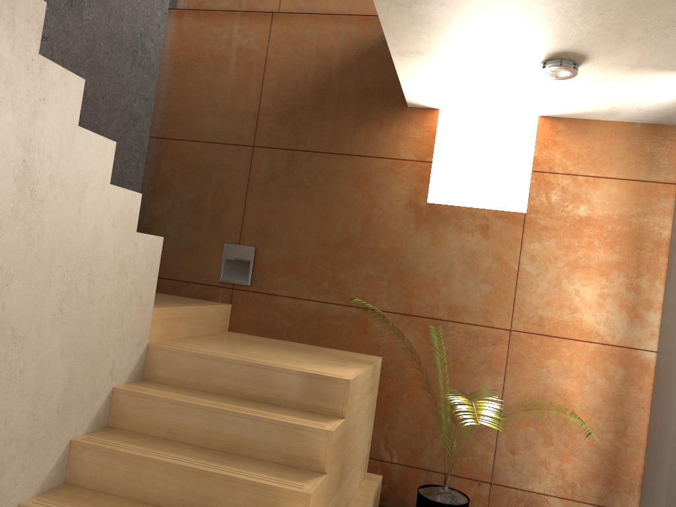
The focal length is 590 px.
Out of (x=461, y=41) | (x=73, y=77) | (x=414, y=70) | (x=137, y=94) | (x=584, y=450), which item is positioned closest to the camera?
(x=73, y=77)

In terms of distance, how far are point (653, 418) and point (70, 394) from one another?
2.99 metres

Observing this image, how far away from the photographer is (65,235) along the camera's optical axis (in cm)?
225

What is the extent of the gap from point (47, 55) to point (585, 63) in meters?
2.73

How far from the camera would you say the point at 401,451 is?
3.61 metres

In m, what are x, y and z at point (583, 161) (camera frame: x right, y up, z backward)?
(1.46, 0.55, -3.49)

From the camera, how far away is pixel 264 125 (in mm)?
3955

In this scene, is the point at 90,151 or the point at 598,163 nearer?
the point at 90,151

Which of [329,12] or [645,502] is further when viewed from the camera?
[329,12]

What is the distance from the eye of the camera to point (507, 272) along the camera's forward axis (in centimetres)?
354

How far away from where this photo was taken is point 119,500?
7.68 ft

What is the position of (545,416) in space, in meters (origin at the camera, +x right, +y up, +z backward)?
(1.22, -0.96, -3.44)

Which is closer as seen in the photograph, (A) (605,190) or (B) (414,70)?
(B) (414,70)

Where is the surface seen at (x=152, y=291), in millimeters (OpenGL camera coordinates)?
(-926, -189, -2917)

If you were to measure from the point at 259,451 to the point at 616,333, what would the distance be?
7.12ft

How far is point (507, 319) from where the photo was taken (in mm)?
3524

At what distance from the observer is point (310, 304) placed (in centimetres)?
380

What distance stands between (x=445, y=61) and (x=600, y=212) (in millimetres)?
1346

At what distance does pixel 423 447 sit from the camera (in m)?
3.58

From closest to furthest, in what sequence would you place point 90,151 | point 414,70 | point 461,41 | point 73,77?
point 73,77
point 90,151
point 461,41
point 414,70

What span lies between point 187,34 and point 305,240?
171 centimetres

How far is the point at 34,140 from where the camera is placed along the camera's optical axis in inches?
80.3

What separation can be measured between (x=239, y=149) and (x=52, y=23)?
132cm
